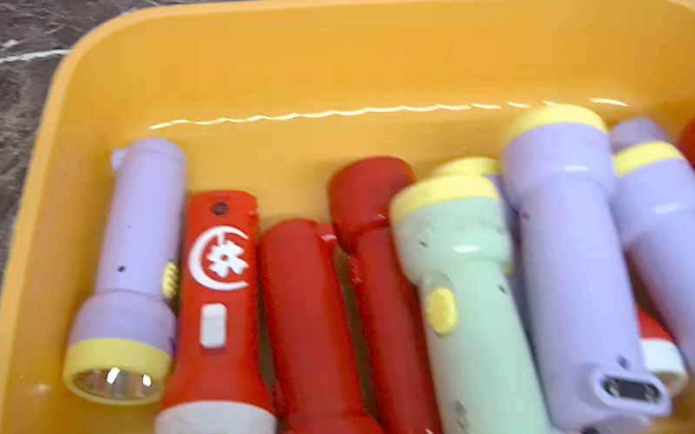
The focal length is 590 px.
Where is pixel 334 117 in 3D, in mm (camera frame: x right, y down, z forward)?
(-9, -57, 350)

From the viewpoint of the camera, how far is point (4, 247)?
11.75 inches

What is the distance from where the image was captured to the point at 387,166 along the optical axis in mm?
283

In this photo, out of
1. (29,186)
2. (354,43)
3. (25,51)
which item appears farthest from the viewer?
(25,51)

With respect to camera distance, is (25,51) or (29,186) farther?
(25,51)

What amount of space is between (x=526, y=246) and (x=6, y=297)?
202 millimetres

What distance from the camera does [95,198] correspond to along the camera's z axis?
0.944ft

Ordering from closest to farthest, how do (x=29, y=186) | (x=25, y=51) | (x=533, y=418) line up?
(x=533, y=418), (x=29, y=186), (x=25, y=51)

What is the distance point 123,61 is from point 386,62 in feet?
0.477

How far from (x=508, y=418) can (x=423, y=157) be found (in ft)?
0.530

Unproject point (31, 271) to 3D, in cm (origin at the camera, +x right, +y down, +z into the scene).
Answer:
(-12.4, 1.9, 22.1)

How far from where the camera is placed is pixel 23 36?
0.377 metres

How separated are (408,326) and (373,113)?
0.141 m

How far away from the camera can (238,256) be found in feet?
0.879

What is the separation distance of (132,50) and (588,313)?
24.1cm

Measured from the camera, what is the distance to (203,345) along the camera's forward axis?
0.240m

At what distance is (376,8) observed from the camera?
1.010 ft

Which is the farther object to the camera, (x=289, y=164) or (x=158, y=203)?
(x=289, y=164)

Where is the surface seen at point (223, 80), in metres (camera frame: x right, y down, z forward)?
(-0.072, -0.074, 0.327)

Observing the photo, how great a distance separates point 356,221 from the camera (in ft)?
0.903

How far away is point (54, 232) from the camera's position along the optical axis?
24.2cm

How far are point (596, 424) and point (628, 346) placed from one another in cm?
2.7

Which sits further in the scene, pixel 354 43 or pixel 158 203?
pixel 354 43
